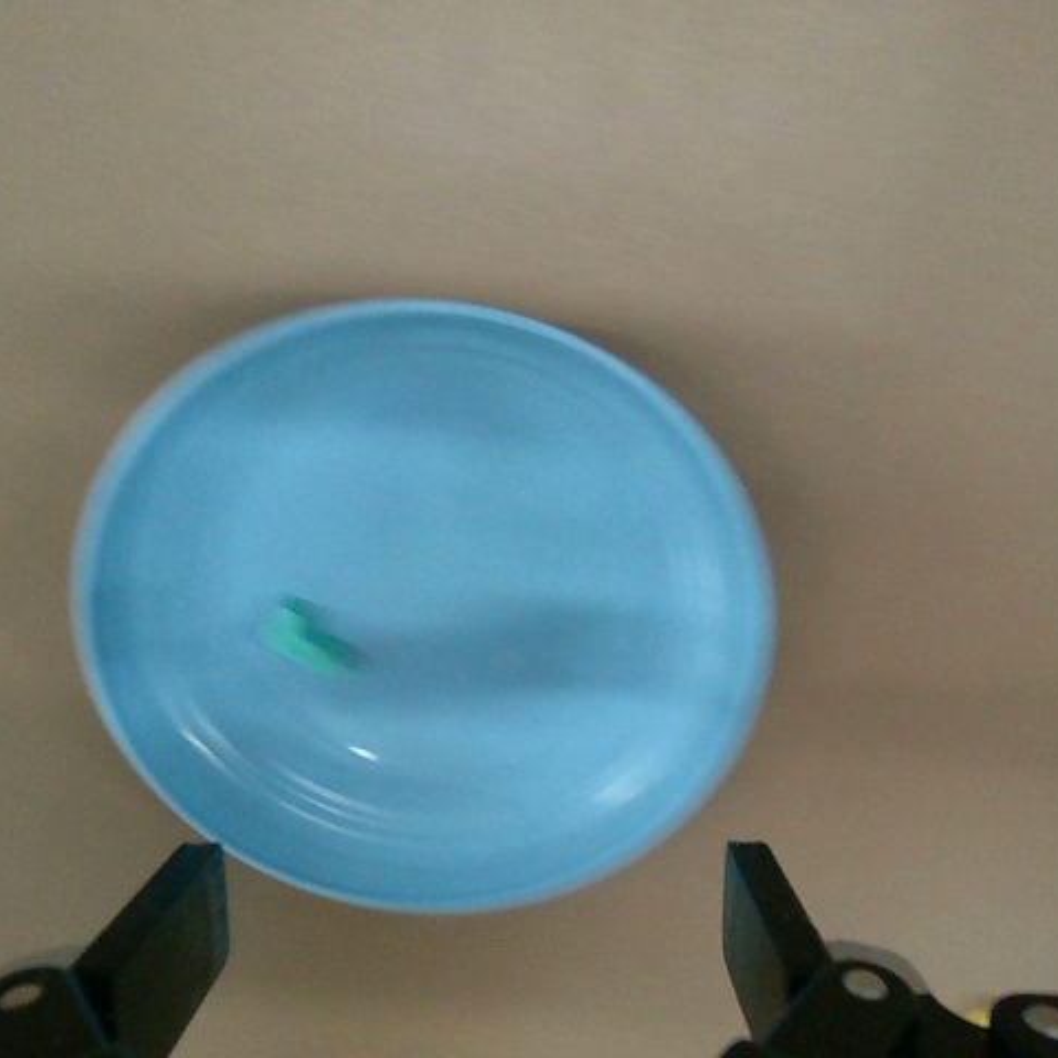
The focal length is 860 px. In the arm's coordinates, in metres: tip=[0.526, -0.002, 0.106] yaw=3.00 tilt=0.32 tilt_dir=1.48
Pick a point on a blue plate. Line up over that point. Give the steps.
Blue plate: at (424, 605)
Spot straight below the gripper: (490, 601)
Error right in the image ≈ -0.021 m
Error up in the image ≈ -0.001 m
Image right, in the arm's axes = (cos(yaw), sin(yaw)) = (cos(3.00), sin(3.00)) = (-0.990, 0.141)
Image up, in the arm's axes = (-sin(yaw), cos(yaw)) = (-0.141, -0.990)
Move = error right · image right + error up · image up = -0.021 · (-0.990, 0.141) + (-0.001) · (-0.141, -0.990) = (0.021, -0.002) m
Goal = tip + move = (0.526, -0.002) + (0.021, -0.002) = (0.547, -0.004) m
Distance to move = √(0.021² + (-0.002)²) = 0.021 m
Lined up before the move (within 0.02 m)? 0.021 ≥ 0.02, so no
